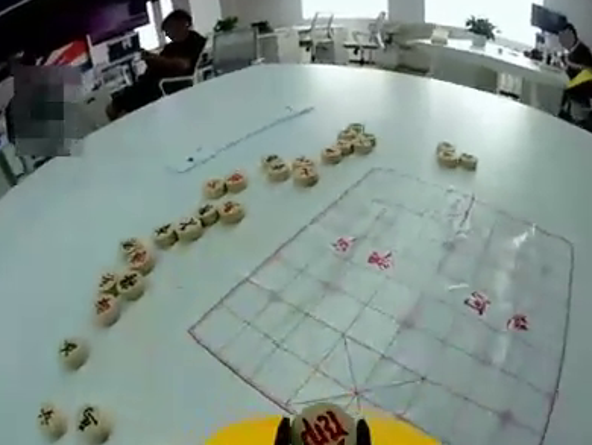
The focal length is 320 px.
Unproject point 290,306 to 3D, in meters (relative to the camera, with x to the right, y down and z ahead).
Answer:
(-0.004, 0.060, 0.226)

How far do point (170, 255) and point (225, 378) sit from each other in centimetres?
14.5

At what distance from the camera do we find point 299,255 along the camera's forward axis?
0.267 m

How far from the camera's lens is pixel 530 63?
1665 millimetres

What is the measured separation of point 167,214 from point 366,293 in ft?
0.787

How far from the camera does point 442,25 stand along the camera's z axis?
3507 millimetres

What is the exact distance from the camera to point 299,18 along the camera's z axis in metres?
4.738

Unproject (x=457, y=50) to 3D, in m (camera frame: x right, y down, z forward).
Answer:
(1.027, -1.189, 1.711)

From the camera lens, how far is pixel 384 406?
0.518 ft

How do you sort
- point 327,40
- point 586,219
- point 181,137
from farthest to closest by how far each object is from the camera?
point 327,40 > point 181,137 > point 586,219

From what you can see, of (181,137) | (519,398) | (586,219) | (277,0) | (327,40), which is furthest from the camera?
(277,0)

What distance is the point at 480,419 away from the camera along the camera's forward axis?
0.138 metres

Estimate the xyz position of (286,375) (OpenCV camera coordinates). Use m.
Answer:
(-0.007, 0.094, 0.182)

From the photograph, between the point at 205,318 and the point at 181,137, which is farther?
the point at 181,137

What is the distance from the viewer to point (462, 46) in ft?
6.193

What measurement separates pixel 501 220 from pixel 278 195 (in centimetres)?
23.8

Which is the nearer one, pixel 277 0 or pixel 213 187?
pixel 213 187

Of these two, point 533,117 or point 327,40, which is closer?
point 533,117

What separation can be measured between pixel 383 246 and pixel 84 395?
273 mm

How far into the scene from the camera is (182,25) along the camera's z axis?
1969mm

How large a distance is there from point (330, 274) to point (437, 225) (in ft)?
0.391

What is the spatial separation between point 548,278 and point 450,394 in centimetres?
15.3

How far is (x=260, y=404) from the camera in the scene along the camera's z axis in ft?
0.549
